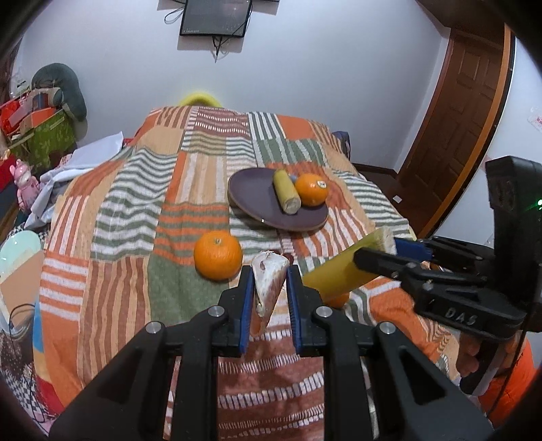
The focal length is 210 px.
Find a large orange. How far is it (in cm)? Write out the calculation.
Location: (217, 251)
Opposite edges: (218, 230), (218, 280)
Size in the image = 280 - 230 = 50 px
Real size ~ 6.2 cm
Depth = focal length * real size / size in the image = 210 * 6.2 / 50 = 26.0 cm
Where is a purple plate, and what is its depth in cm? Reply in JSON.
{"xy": [251, 190], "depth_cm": 38.9}
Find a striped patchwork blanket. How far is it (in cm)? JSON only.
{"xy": [128, 221], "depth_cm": 26.7}
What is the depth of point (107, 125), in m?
1.02
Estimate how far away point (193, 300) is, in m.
0.22
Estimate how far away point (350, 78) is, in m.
1.27
